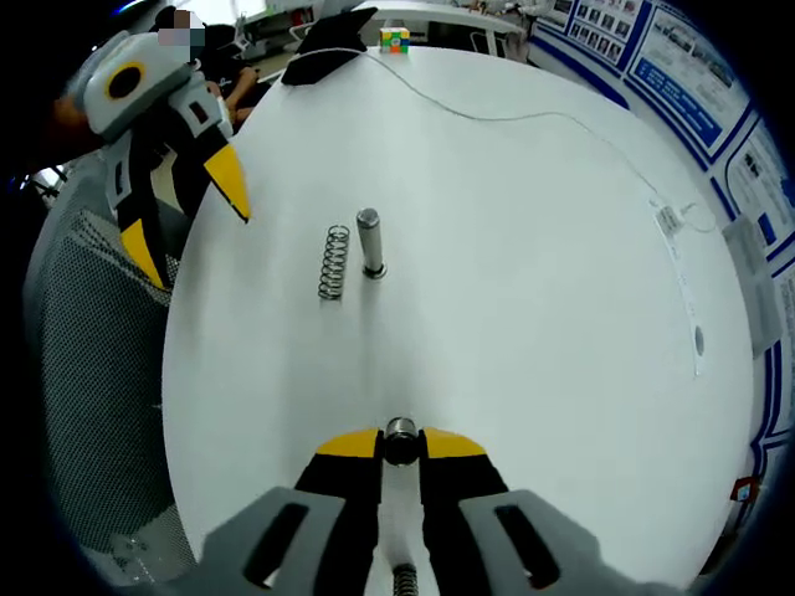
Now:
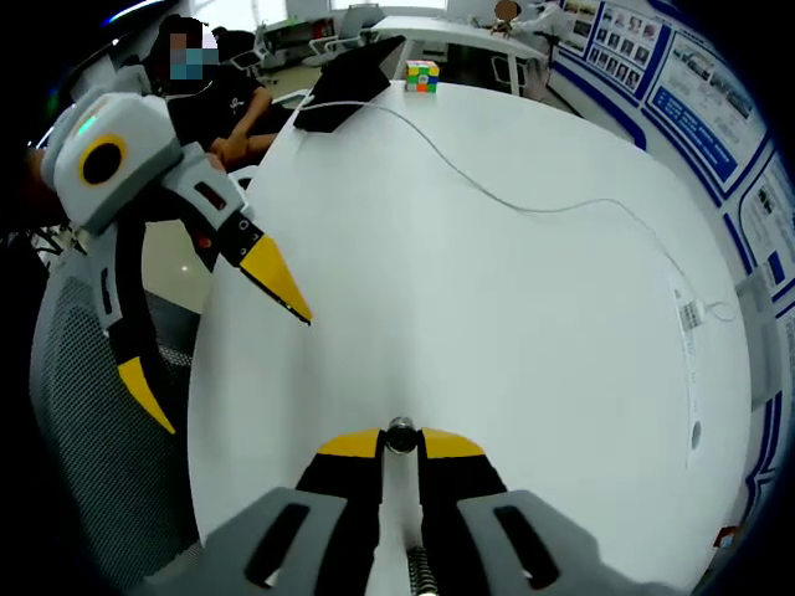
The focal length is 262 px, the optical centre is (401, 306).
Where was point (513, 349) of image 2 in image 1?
[482, 210]
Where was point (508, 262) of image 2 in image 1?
[471, 152]
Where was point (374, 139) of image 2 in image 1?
[352, 85]
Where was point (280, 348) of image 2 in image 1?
[264, 222]
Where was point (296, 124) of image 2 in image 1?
[283, 81]
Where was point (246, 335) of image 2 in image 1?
[234, 221]
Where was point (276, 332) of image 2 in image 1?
[262, 211]
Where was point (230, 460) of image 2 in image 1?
[203, 337]
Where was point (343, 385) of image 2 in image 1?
[319, 240]
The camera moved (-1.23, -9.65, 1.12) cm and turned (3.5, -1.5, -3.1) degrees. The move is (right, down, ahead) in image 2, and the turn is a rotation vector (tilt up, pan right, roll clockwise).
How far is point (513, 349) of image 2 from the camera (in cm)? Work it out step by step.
Match in image 1: (482, 210)
Lens distortion: too large to triangulate
Depth by eye ≈ 18.9 cm
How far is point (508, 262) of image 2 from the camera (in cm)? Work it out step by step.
Match in image 1: (471, 152)
Lens distortion: too large to triangulate
Depth by eye ≈ 21.9 cm
